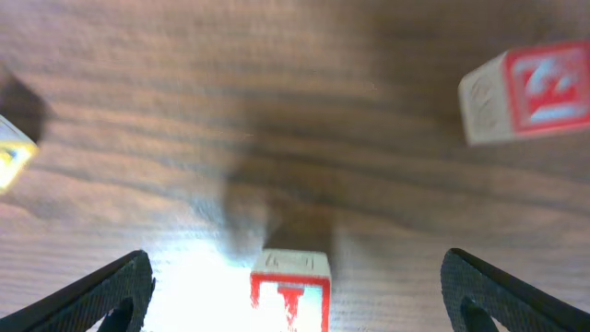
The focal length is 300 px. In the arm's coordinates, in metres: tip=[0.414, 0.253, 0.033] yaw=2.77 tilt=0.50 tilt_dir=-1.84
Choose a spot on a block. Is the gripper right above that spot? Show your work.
Block: pixel (525, 92)
Spot straight below the gripper: (294, 260)
Error right in the image ≈ 0.081 m
Error up in the image ≈ 0.062 m
Image right, in the arm's axes = (cos(yaw), sin(yaw)) = (cos(2.77), sin(2.77)) = (-0.932, 0.363)
Image up, in the arm's axes = (-sin(yaw), cos(yaw)) = (-0.363, -0.932)
Move = error right · image right + error up · image up = 0.081 · (-0.932, 0.363) + 0.062 · (-0.363, -0.932) = (-0.098, -0.028) m
Goal = tip + move = (0.414, 0.253) + (-0.098, -0.028) = (0.316, 0.225) m
Length of the move = √((-0.098)² + (-0.028)²) = 0.102 m
Lined up (within 0.02 m)? 0.102 ≥ 0.02, so no
